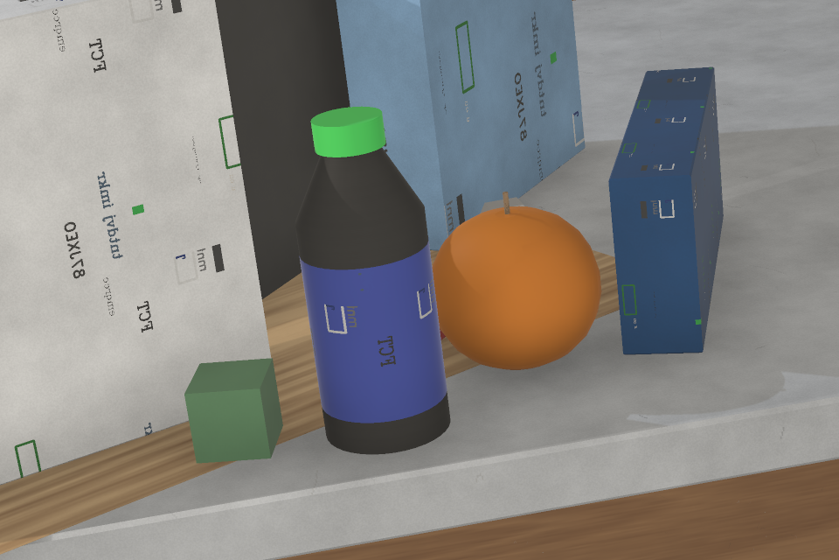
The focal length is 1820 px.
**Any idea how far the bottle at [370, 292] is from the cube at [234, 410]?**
Roughly 8.3cm.

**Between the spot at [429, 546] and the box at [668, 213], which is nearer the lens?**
The box at [668, 213] is closer.

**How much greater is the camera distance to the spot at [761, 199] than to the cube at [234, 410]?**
My estimate is 25.3cm.

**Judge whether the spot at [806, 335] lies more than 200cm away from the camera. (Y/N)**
N

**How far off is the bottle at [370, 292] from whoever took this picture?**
I'd say 75.7cm.

